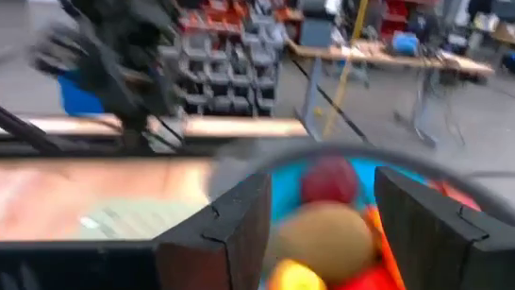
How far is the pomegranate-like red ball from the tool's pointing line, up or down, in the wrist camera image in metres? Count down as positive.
0.054
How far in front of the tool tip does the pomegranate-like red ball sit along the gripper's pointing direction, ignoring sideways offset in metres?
0.087
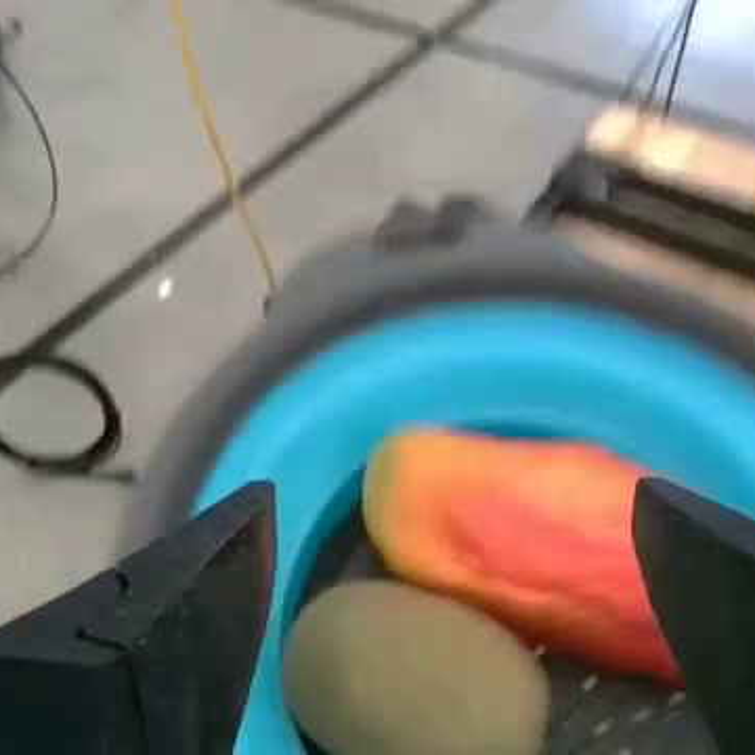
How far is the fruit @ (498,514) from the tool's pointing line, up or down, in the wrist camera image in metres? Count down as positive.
0.040
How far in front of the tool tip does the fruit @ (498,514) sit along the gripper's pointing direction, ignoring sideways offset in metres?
0.064
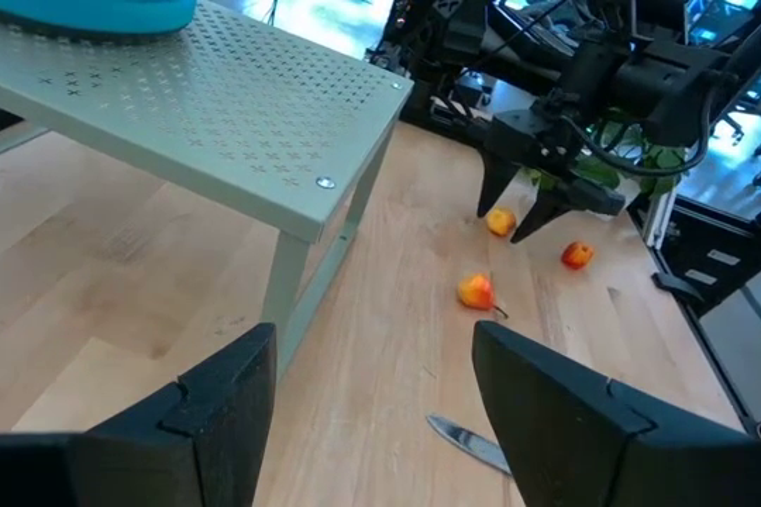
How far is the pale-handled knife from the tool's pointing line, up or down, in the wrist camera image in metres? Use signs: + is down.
0.164
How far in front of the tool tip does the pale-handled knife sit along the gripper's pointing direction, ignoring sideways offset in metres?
0.152
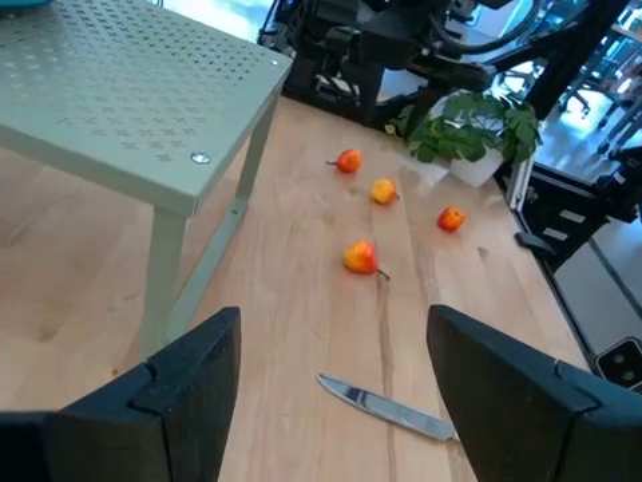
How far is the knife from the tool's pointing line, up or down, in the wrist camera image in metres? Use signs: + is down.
0.155
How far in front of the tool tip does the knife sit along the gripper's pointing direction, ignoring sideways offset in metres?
0.161
